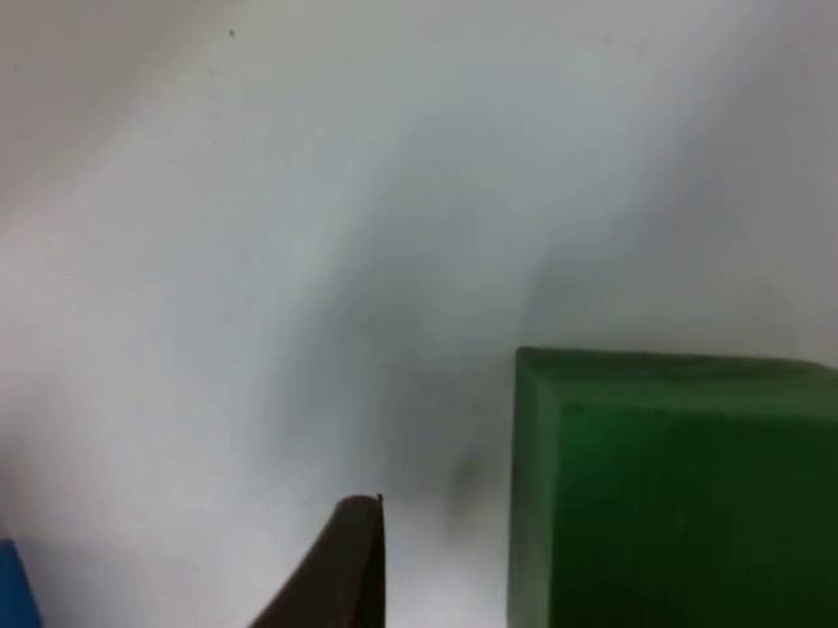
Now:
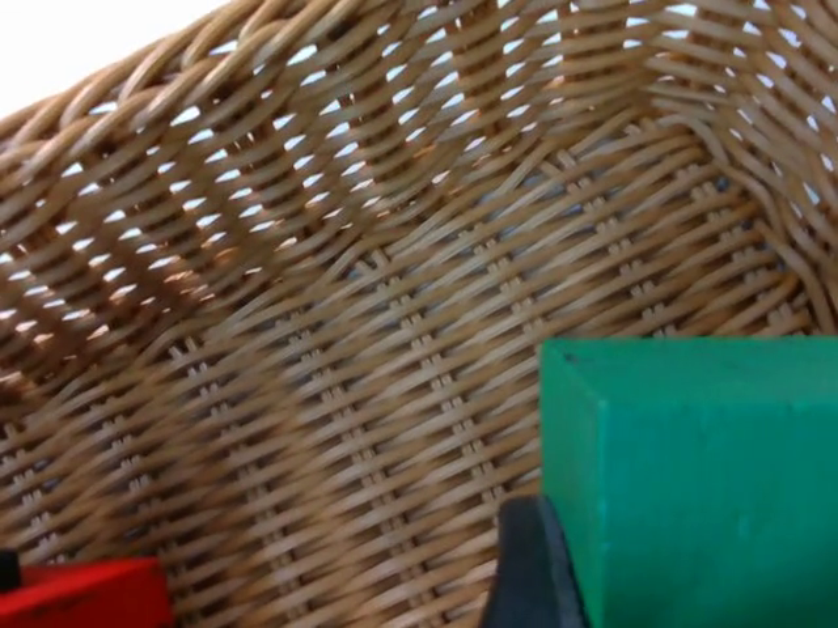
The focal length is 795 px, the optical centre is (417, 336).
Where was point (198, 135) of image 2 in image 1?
out of view
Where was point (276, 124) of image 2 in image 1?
out of view
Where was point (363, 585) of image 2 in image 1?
out of view
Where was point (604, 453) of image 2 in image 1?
moved
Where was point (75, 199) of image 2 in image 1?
out of view
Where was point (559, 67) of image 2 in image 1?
out of view
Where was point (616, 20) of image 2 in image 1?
out of view
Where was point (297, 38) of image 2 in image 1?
out of view
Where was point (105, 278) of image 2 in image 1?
out of view
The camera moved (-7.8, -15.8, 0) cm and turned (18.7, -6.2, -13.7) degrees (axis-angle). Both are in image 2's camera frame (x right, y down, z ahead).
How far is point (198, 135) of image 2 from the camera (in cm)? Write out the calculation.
In image 1: out of view, so can't triangulate
Estimated depth ≈ 15.5 cm
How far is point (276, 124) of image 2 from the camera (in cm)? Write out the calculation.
In image 1: out of view, so can't triangulate
Estimated depth ≈ 16.0 cm
